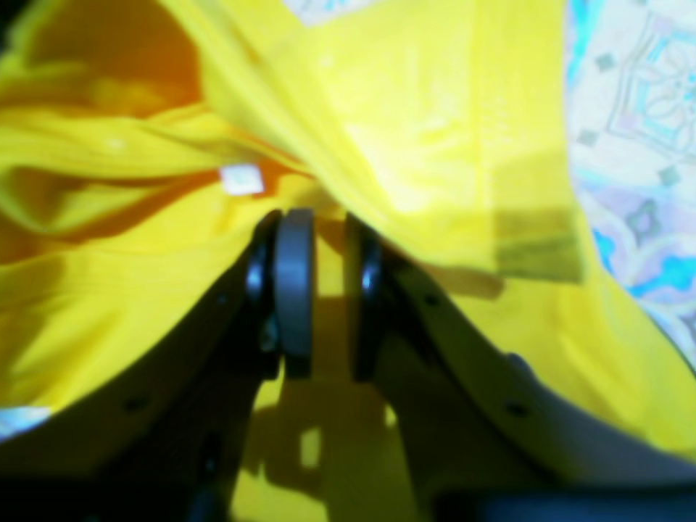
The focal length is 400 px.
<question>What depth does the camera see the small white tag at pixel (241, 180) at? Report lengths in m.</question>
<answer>0.144 m.</answer>
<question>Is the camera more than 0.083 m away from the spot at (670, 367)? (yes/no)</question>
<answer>Yes.</answer>
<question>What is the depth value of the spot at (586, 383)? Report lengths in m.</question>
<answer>0.131 m.</answer>
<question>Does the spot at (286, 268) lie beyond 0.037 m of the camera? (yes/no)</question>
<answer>Yes.</answer>
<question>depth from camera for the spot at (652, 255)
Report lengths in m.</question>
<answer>0.155 m.</answer>
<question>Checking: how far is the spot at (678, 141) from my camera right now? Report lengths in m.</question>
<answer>0.157 m.</answer>
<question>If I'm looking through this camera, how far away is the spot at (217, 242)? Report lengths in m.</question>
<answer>0.144 m.</answer>
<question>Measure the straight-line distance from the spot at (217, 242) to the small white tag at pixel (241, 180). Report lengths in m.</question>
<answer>0.024 m.</answer>
